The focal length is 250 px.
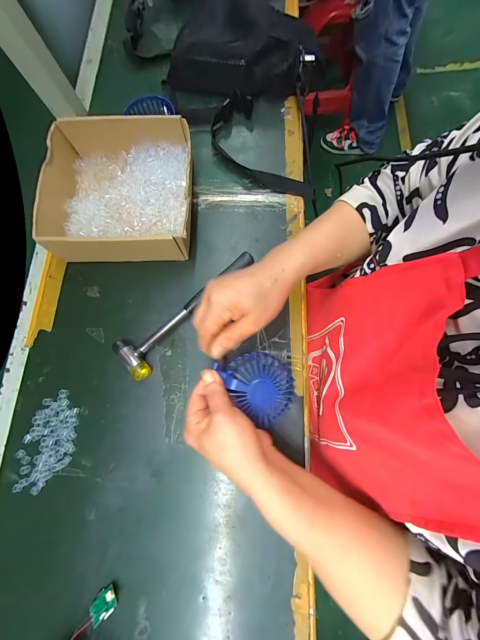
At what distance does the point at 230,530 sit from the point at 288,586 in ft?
0.296

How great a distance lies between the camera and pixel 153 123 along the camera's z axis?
37.2 centimetres

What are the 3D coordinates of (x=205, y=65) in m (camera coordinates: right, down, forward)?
(-0.056, -0.419, 0.411)

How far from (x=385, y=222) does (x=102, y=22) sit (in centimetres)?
69.3

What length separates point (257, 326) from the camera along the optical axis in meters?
0.269

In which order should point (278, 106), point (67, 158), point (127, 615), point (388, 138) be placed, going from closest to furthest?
point (127, 615) < point (67, 158) < point (278, 106) < point (388, 138)

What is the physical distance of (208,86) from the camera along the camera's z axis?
44.1 centimetres

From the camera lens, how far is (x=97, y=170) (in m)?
0.412

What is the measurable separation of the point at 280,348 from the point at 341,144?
1.266 m

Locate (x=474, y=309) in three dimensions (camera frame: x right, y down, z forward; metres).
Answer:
(0.177, -0.008, 0.188)

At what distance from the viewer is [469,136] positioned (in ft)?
0.728

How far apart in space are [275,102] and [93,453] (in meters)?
0.637

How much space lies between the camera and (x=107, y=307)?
14.81 inches

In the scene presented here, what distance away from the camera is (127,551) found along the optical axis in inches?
11.91

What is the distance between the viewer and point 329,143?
1201 mm

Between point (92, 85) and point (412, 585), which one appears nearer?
point (412, 585)

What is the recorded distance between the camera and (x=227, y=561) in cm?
29.8

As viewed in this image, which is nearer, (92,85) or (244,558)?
(244,558)

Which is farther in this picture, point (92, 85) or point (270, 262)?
point (92, 85)

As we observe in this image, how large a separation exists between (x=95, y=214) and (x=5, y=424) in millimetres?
322

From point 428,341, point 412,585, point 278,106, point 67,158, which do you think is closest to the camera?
point 428,341

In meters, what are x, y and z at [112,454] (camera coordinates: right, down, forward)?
(-0.166, 0.175, 0.325)

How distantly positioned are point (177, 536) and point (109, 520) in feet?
0.286
